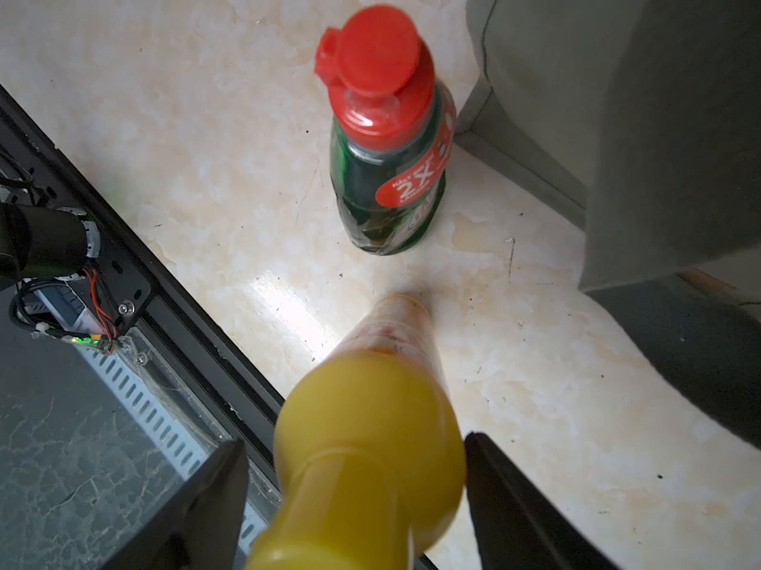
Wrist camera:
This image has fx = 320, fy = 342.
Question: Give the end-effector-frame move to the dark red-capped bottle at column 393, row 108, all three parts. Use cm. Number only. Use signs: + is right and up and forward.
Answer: (+1.0, +8.7, +3.6)

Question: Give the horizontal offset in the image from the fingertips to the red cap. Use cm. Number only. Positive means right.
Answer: +0.4

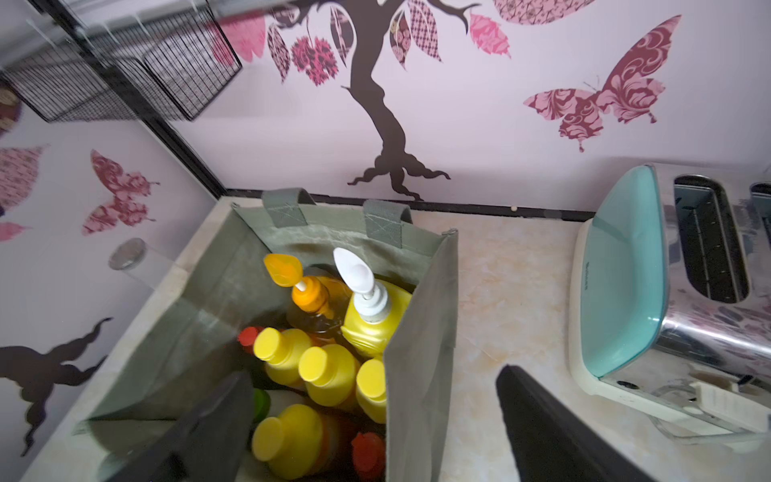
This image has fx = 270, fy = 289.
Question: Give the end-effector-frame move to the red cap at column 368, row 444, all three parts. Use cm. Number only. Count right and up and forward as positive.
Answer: (-0.8, -17.0, +7.0)

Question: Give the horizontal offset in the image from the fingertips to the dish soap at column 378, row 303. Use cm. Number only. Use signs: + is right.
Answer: +0.1

